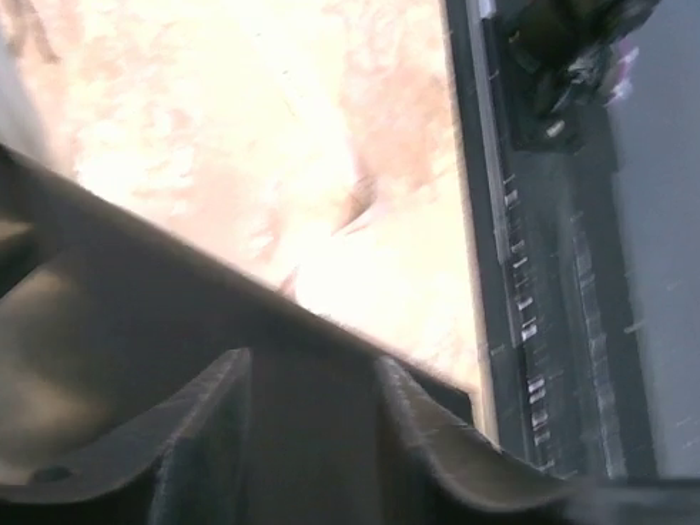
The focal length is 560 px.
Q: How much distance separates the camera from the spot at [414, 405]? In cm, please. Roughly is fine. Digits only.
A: 10
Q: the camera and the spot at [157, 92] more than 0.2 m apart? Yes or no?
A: yes
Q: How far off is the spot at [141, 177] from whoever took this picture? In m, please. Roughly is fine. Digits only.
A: 0.38
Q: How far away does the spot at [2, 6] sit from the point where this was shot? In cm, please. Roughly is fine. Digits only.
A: 38
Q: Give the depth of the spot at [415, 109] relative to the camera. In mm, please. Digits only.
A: 465
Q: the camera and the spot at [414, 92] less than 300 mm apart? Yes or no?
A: no
